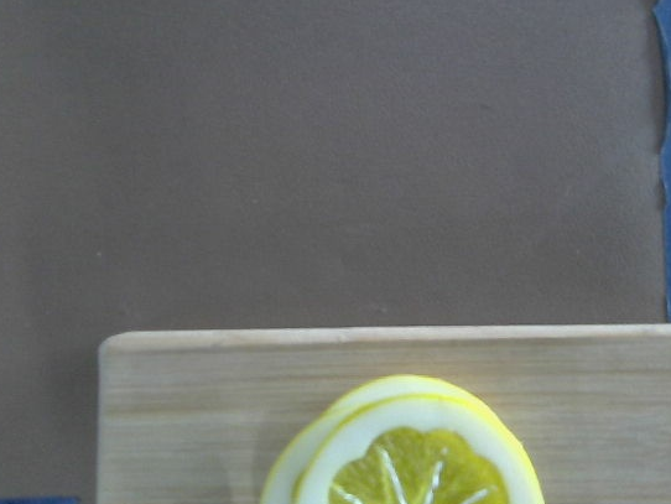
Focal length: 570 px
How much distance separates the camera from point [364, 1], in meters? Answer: The depth is 0.170 meters.
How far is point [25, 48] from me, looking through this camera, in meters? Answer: That's 0.176 meters.
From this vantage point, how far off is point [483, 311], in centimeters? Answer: Point [483, 311] sits about 16.6 centimeters away.
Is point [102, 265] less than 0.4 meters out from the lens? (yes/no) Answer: Yes
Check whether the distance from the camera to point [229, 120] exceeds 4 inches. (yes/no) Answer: Yes
